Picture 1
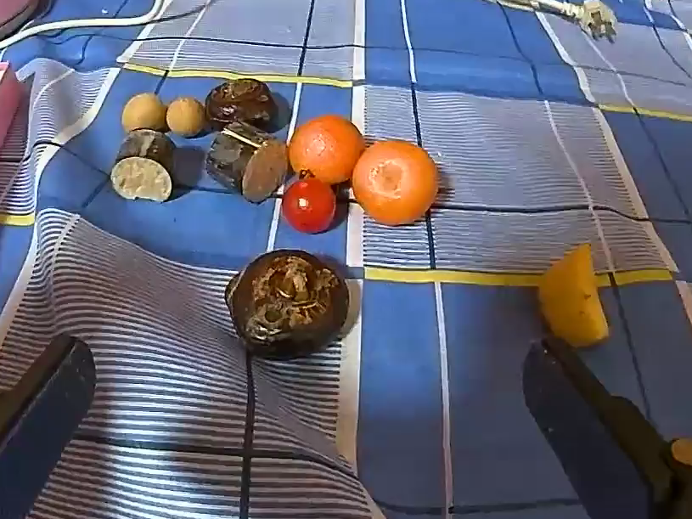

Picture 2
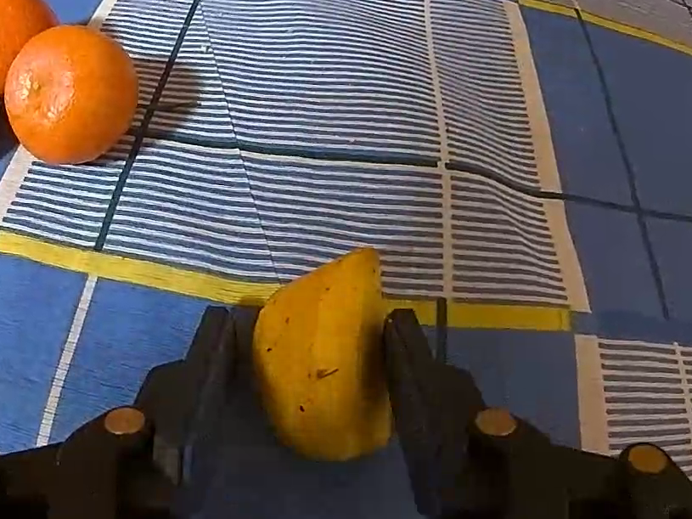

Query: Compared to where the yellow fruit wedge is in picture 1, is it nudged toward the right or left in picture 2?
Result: left
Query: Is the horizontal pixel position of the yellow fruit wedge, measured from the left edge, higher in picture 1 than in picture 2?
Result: yes
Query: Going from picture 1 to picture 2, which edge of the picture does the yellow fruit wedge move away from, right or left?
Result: right
